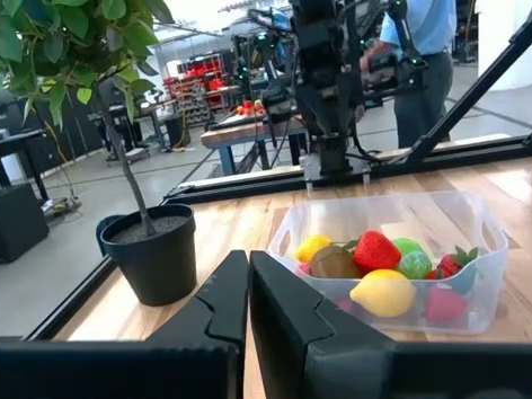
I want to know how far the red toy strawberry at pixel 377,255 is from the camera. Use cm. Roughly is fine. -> 35 centimetres
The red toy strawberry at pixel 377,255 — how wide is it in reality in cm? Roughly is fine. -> 4 centimetres
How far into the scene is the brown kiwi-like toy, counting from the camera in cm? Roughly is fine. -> 36 centimetres
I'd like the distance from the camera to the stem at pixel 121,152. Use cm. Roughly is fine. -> 43 centimetres
